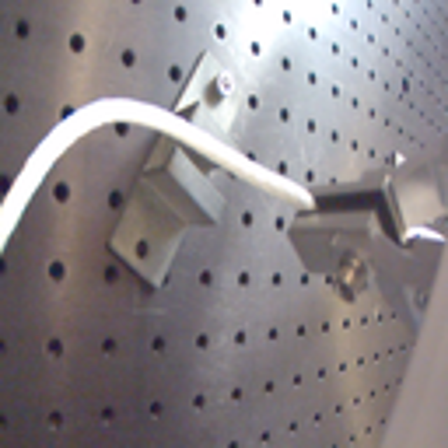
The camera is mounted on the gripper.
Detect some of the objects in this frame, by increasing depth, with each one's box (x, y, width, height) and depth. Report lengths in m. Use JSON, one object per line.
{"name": "metal bracket", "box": [108, 52, 130, 235], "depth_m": 0.157}
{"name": "metal screw", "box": [217, 70, 17, 28], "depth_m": 0.181}

